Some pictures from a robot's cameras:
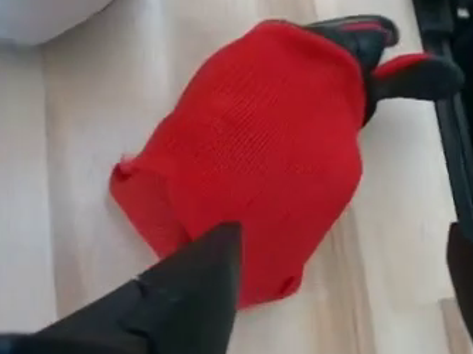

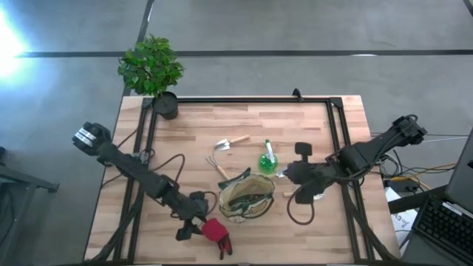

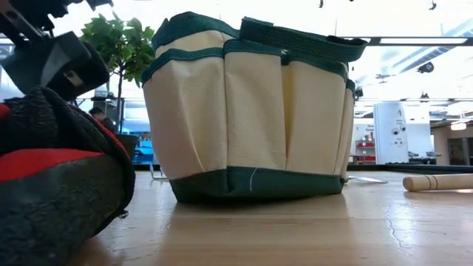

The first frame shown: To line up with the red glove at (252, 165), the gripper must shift left.
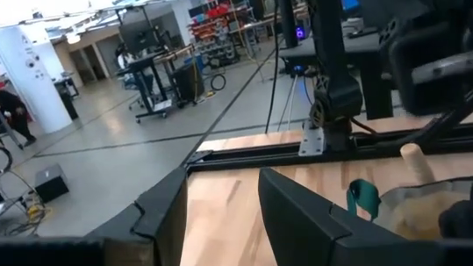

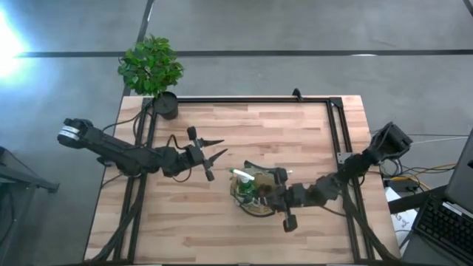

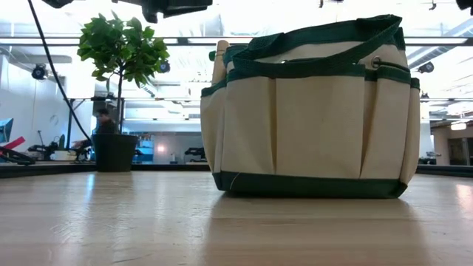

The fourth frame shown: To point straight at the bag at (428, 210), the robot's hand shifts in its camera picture down.
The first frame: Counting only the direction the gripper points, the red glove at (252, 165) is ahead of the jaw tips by 4.2 centimeters.
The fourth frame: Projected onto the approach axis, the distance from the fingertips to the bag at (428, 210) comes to 12.2 centimeters.
